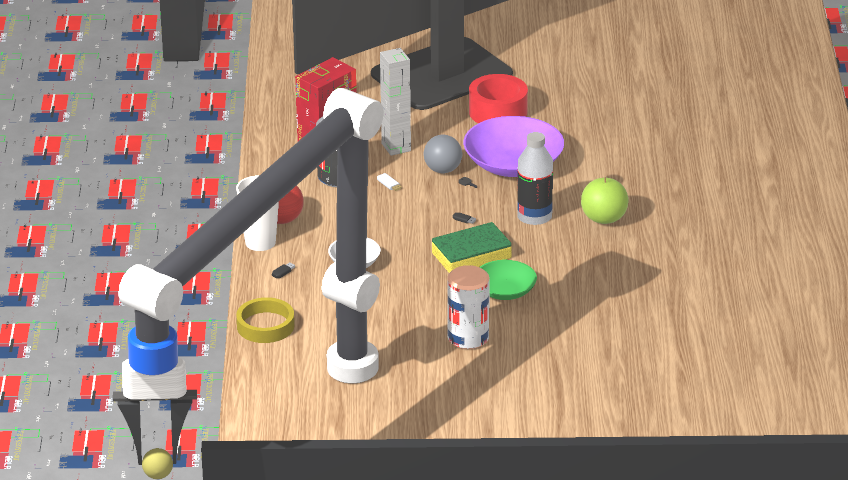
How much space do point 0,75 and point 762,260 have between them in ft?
7.49

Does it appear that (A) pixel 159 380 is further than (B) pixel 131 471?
No

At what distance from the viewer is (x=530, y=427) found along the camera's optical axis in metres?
4.75

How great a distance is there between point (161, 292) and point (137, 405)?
207 millimetres

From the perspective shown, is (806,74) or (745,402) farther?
(806,74)

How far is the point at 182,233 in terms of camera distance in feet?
20.61

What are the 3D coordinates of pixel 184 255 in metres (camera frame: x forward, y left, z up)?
(4.369, 0.338, -0.022)

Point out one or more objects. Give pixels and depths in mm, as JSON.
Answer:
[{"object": "ball", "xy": [442, 153], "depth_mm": 5304}]

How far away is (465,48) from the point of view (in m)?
5.68

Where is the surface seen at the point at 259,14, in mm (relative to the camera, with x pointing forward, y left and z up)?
(5809, 308, 423)

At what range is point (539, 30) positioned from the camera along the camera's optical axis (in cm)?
575.2

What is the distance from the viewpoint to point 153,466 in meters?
4.48

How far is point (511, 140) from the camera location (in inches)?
213.13

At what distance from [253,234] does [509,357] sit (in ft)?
1.69

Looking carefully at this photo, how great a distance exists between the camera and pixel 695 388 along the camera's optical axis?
190.13 inches

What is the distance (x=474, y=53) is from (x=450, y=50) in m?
0.11

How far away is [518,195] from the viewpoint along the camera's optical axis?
17.076ft

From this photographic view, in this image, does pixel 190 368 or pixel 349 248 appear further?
pixel 190 368
